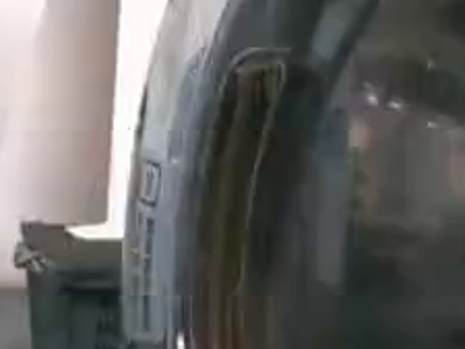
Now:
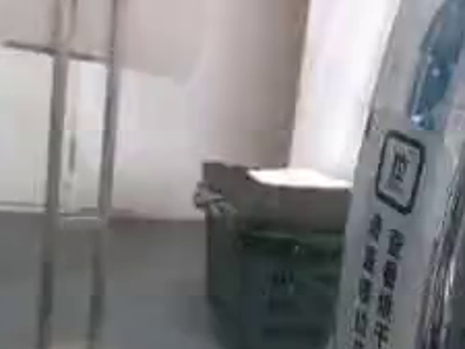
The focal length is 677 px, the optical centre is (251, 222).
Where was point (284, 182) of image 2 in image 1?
[102, 236]
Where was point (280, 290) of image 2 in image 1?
[106, 337]
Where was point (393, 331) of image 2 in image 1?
[145, 280]
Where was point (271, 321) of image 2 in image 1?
out of view
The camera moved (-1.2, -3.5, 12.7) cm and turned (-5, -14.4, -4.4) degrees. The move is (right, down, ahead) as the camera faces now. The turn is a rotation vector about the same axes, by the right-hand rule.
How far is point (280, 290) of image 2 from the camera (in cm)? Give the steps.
Match in image 1: (106, 337)
Lens distortion: small
With the camera's turn undone = (106, 337) rotated by (5, 14.4, 4.4) degrees = (273, 270)
Shift in y = 270 - 290 = -20 px
Pixels from centre = 270 - 222 = 48 px
Depth = (focal length × move down - pixels from centre × move ahead) / shift = (677 × (-3.5) - 48 × 12.7) / (-20) = (-2369.5 - 609.6) / (-20) = -2979.1 / (-20) = 149.0 cm
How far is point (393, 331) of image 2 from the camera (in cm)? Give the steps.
Match in image 1: (145, 280)
Lens distortion: small
With the camera's turn undone = (145, 280) rotated by (5, 14.4, 4.4) degrees = (314, 219)
Shift in y = 219 - 331 = -112 px
Pixels from centre = 219 - 222 = -3 px
Depth = (focal length × move down - pixels from centre × move ahead) / shift = (677 × (-3.5) - (-3) × 12.7) / (-112) = (-2369.5 - (-38.1)) / (-112) = -2331.4 / (-112) = 20.8 cm
